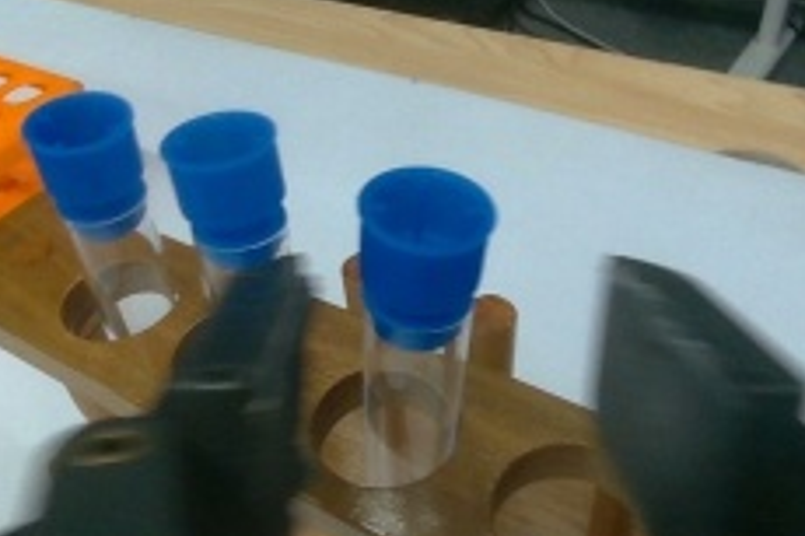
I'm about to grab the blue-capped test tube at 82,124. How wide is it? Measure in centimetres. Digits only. 1.3
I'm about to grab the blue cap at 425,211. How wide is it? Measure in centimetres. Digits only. 1.4
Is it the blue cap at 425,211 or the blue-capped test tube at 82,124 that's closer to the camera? blue cap
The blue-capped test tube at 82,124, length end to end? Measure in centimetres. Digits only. 4.1
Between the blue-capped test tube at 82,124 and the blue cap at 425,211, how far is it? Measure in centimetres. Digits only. 6.0
